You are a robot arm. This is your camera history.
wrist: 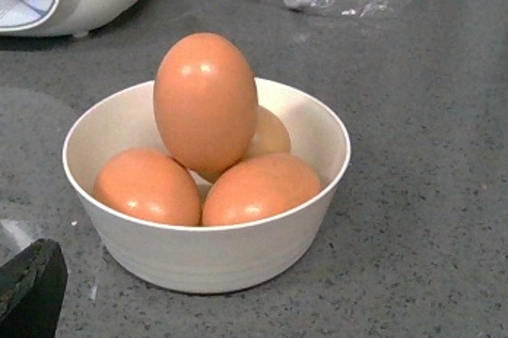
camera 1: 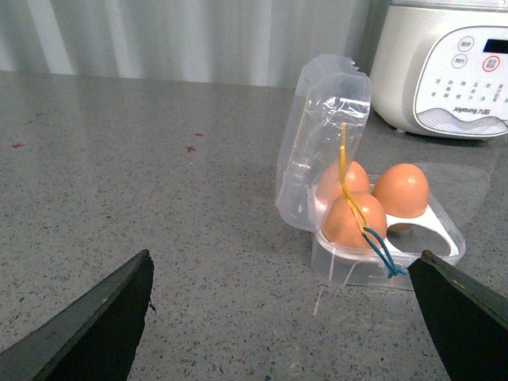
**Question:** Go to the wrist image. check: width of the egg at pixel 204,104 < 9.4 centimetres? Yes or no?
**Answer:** yes

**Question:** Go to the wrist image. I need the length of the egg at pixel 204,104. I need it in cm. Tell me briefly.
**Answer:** Maybe 6.0 centimetres.

